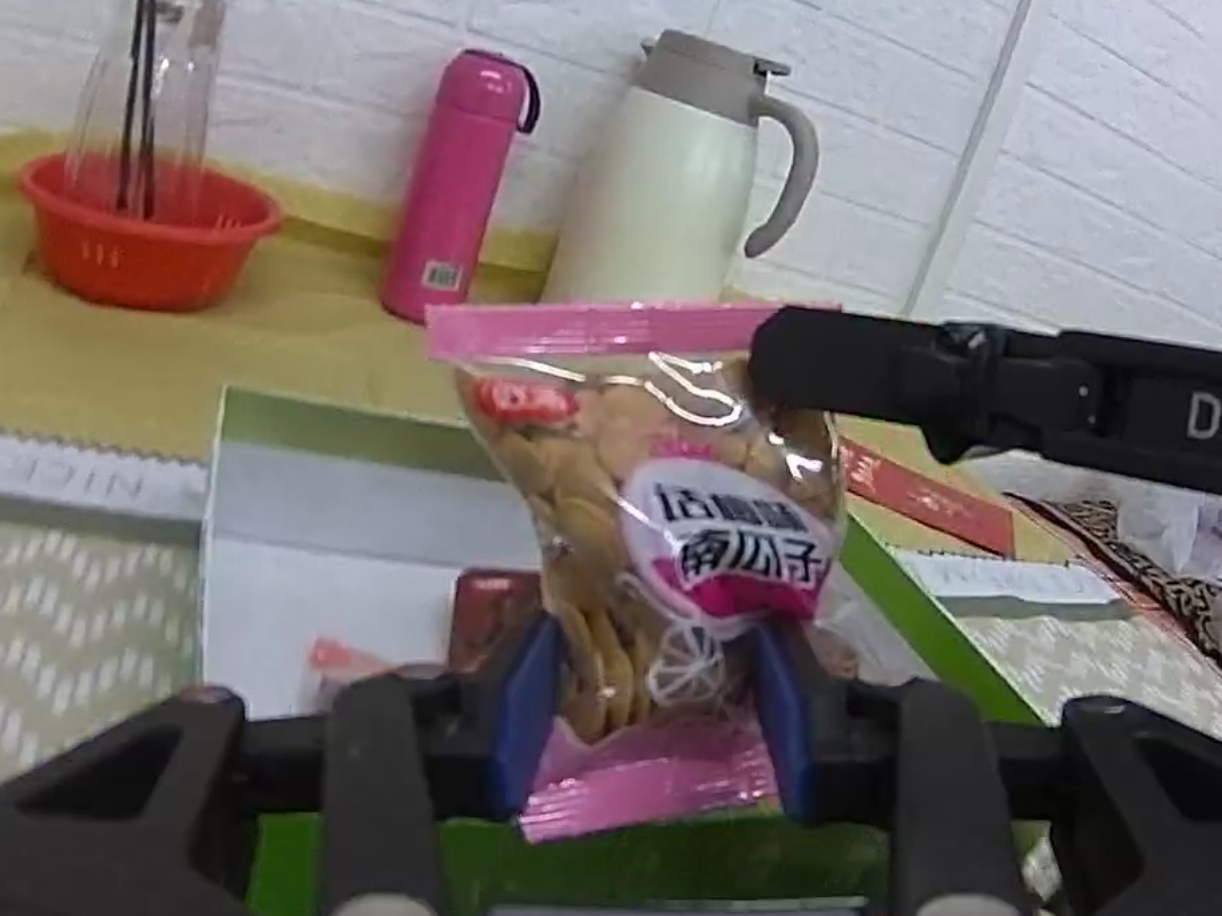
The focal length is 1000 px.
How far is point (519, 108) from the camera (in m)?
0.692
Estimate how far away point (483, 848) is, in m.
0.208
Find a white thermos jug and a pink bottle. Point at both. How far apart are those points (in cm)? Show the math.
White thermos jug: pixel (686, 171), depth ≈ 70.3 cm
Pink bottle: pixel (456, 185), depth ≈ 68.2 cm
Offset in the image plane ≈ 16.3 cm
Depth offset = 70.3 - 68.2 = 2.1 cm
Total distance = sqrt(offset in the image plane^2 + depth offset^2) = sqrt(16.3^2 + 2.1^2) = 16.4 cm
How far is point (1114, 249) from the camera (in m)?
1.041
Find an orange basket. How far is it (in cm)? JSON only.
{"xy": [151, 238], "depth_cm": 51.5}
